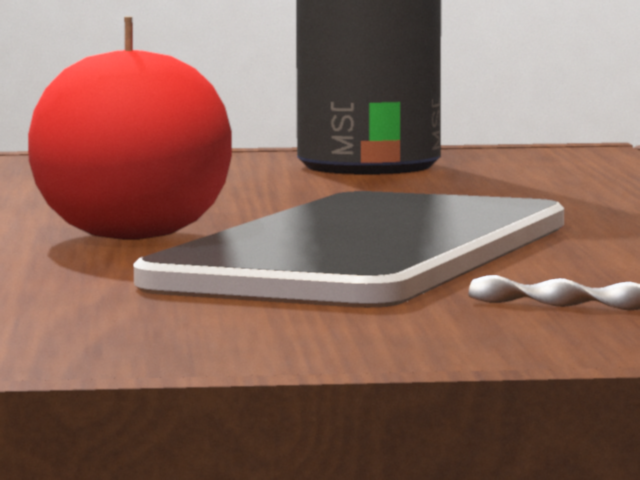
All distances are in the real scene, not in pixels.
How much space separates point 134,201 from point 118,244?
0.071 ft

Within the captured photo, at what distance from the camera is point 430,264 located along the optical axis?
0.64 metres

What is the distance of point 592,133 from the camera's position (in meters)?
3.75

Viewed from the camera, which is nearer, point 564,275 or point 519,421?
point 519,421

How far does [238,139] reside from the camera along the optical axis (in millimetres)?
4034

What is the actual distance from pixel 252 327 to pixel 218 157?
13.6cm

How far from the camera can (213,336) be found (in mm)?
582

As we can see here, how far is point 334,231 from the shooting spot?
2.274ft

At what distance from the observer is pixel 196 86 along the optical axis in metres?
0.72

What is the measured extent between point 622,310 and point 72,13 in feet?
11.77

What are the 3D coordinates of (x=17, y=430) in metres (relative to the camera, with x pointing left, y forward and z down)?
(0.064, 0.521, 0.040)

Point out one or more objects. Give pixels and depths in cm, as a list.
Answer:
- phone (351, 249): 66.0 cm

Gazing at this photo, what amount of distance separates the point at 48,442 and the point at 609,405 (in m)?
0.12

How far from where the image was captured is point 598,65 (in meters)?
3.73

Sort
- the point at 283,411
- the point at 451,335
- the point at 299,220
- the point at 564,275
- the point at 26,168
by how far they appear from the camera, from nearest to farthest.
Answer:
the point at 283,411 < the point at 451,335 < the point at 564,275 < the point at 299,220 < the point at 26,168

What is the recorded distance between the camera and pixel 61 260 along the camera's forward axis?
2.287ft

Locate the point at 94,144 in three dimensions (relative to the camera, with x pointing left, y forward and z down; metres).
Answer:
(0.064, 0.705, -0.027)

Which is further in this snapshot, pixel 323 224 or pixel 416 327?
pixel 323 224
